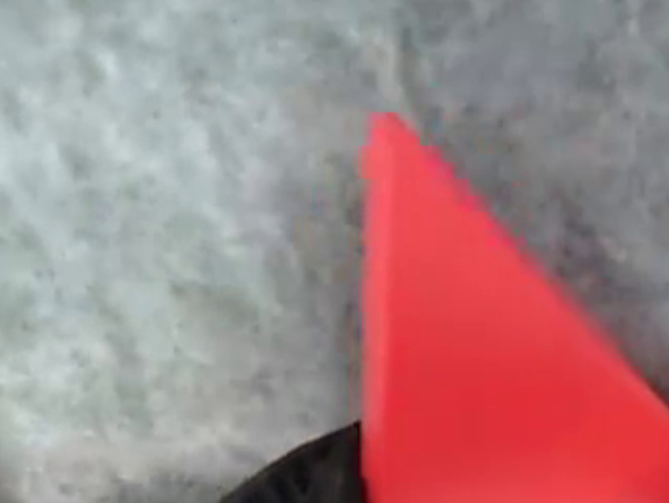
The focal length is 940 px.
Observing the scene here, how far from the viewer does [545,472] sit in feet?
0.355

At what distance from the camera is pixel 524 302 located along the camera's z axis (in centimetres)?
10.2

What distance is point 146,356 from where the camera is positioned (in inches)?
4.90

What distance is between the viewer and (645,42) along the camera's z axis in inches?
3.93

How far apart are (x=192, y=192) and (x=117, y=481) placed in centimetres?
4.5

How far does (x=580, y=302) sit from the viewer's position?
11.2cm

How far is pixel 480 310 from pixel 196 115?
1.55 inches

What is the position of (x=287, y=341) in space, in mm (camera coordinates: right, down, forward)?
(-6, 11, 121)

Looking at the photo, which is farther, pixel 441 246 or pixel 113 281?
pixel 113 281

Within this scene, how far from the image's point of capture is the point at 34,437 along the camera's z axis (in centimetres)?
13.3

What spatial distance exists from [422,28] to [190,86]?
27 mm

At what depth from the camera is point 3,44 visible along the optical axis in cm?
11.1

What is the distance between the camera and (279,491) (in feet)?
0.360

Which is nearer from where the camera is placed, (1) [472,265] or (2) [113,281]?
(1) [472,265]

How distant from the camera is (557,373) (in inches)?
4.12

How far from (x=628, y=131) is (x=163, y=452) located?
0.074m

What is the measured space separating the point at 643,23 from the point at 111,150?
62mm

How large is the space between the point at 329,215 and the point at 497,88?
0.081 feet

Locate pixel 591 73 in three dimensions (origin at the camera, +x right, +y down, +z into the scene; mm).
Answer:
(28, -19, 102)

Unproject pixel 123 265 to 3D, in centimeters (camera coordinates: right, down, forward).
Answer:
(-2.6, 0.2, 12.0)
